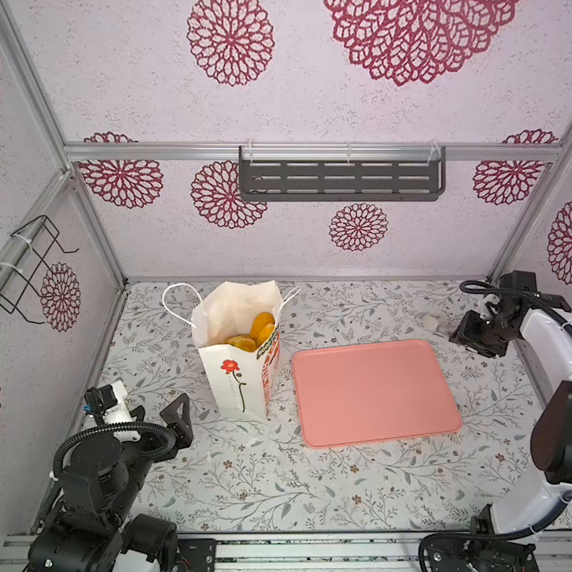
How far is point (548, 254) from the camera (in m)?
1.044
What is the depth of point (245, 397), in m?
0.877
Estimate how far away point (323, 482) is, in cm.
85.6
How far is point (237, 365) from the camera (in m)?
0.794
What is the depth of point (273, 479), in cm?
86.2
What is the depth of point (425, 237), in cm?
117.2
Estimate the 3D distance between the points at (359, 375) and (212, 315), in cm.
40.3
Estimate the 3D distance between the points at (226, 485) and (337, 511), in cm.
24.0
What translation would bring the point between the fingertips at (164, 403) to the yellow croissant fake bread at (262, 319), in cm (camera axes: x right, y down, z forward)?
14.8, -14.1, 27.7
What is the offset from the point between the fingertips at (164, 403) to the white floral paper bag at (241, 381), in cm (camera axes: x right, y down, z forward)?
11.1, -1.0, 16.1
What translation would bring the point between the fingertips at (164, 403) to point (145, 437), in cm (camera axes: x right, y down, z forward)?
0.6, 2.7, -10.2
